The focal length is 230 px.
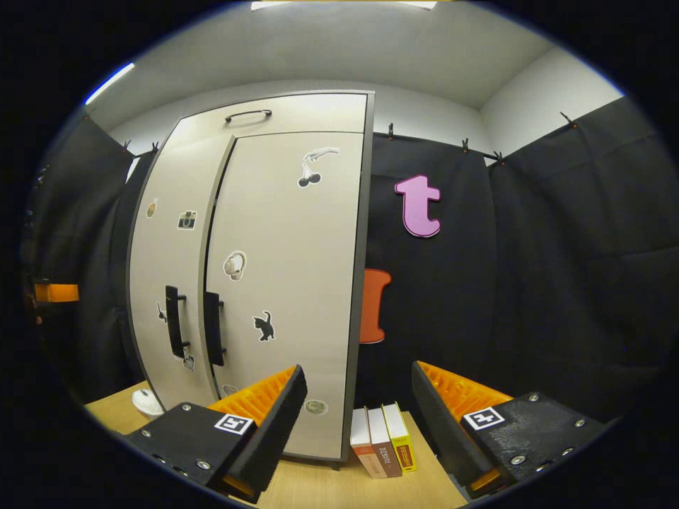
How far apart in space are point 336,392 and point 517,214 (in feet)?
3.221

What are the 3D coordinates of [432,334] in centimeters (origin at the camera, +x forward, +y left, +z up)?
(80.9, -37.4, -36.7)

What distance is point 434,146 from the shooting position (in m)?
0.857

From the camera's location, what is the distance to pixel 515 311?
655 mm

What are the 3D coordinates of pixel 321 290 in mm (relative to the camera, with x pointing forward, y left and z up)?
(333, 27, -62)

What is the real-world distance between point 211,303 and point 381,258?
0.638m

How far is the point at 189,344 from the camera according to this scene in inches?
12.08

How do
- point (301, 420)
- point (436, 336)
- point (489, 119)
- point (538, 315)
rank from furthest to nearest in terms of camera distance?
1. point (489, 119)
2. point (436, 336)
3. point (538, 315)
4. point (301, 420)

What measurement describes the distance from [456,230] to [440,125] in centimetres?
95.5

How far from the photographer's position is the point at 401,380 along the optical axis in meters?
0.789

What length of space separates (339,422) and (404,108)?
1.762 metres

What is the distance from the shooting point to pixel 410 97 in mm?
1194

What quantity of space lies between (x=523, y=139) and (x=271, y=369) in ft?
5.515

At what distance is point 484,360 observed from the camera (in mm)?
738

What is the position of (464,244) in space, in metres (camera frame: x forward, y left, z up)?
(0.831, -0.514, 0.051)

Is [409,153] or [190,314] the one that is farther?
[409,153]

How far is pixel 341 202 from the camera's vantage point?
0.347m

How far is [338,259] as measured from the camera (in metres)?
0.337

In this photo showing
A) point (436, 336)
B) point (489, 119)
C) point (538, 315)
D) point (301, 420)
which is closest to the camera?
point (301, 420)

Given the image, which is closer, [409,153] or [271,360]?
[271,360]

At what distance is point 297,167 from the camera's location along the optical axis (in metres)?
0.359

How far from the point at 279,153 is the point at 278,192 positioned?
0.303 feet

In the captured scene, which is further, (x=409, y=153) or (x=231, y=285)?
(x=409, y=153)
